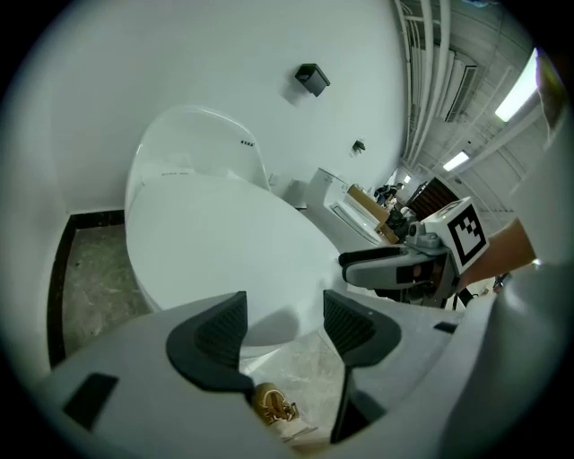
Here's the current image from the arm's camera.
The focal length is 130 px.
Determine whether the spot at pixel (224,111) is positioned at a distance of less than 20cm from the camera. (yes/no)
No
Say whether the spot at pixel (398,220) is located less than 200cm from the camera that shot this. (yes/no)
No
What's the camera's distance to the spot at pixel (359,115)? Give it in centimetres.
101.5cm
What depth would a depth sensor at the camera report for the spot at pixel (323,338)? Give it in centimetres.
54.8cm
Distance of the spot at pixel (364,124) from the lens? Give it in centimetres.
116.9cm
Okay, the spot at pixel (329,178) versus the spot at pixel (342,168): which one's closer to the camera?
The spot at pixel (329,178)
